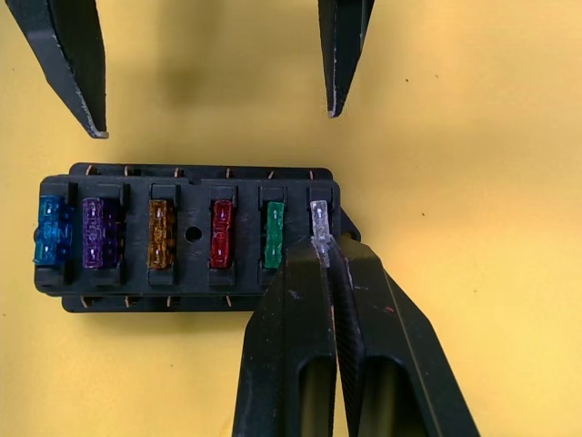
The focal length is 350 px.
If the robot clears objects from right to left in the image, which does it pick first, the purple fuse located at 100,211 or the red fuse located at 221,245?
The red fuse.
Answer false or true: the fuse box located at 134,237 would be the shorter one if set beside the purple fuse located at 100,211.
False.
Seen from the camera, does reaching the purple fuse located at 100,211 from its right put the hand between the green fuse located at 274,248 and the purple fuse located at 100,211?
Yes.
A pointer held at the blue fuse located at 53,237 should indicate the red fuse located at 221,245. Which way in the image does it aim horizontally, right or left?
Right.
If you traced a finger across the picture starting from its left side, would it hit the blue fuse located at 53,237 after the green fuse located at 274,248?
No.
Which of the fuse box located at 134,237 or the purple fuse located at 100,211 would be the wrong answer to 'which is bigger in real life?'
The purple fuse.
